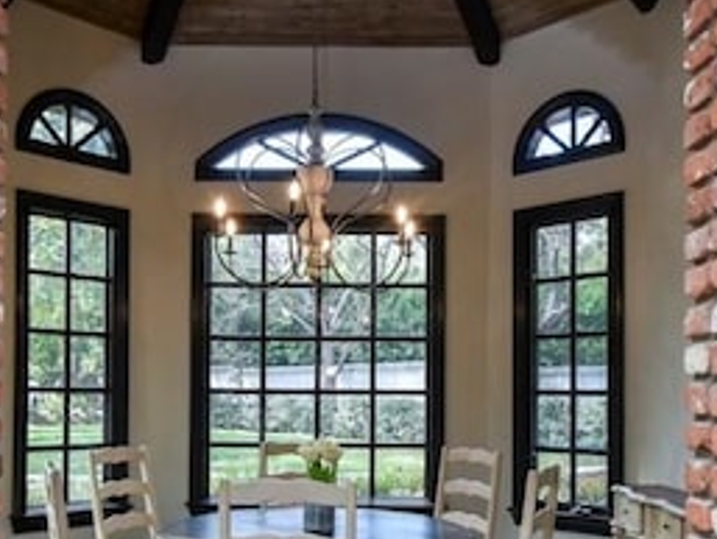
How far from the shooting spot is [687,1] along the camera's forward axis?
1.77m

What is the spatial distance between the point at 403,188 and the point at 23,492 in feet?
9.32

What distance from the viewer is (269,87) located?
5.56m

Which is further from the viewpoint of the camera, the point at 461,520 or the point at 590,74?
the point at 590,74

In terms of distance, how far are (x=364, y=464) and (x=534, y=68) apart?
2589mm

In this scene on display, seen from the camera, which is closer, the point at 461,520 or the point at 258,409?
the point at 461,520

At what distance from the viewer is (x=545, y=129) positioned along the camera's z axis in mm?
5294

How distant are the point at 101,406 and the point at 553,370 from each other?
2.68 meters

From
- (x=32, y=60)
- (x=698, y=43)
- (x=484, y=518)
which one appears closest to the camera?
(x=698, y=43)

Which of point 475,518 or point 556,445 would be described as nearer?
point 475,518

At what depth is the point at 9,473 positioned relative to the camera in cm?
459

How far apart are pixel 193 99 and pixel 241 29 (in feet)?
1.68

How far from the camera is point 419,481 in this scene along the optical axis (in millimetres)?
5310

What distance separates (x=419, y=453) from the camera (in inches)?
210

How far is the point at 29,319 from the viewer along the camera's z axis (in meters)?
4.83

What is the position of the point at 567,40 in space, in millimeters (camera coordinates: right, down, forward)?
(1186, -1280, 5186)

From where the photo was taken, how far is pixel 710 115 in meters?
1.66

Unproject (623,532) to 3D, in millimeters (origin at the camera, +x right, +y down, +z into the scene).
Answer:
(1282, 1280, 4169)

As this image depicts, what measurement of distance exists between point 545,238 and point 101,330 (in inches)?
106

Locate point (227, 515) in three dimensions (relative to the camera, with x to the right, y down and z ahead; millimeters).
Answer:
(-406, 760, 2620)

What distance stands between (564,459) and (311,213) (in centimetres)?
231

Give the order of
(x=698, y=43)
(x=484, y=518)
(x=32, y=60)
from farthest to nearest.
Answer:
(x=32, y=60), (x=484, y=518), (x=698, y=43)

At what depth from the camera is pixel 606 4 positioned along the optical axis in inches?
196
